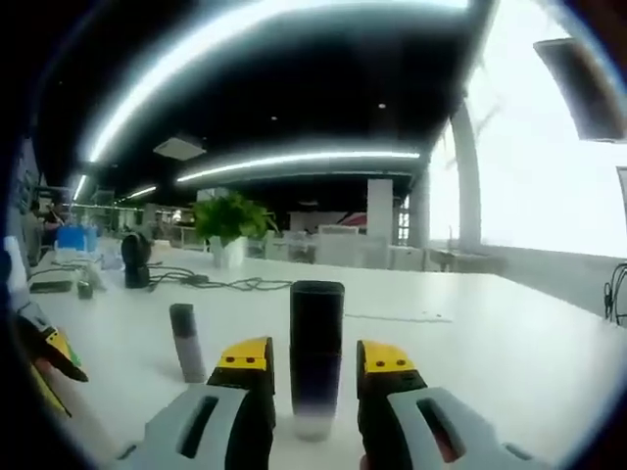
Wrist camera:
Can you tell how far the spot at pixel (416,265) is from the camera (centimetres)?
Looks like 232 cm.
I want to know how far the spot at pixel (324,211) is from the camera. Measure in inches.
That's 191 in.
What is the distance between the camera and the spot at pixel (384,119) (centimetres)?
It's 265 cm away.
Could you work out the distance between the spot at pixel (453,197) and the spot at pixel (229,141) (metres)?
About 3.77 m apart.
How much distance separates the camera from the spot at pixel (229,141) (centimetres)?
Approximately 318 cm.
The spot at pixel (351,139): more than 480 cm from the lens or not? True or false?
false
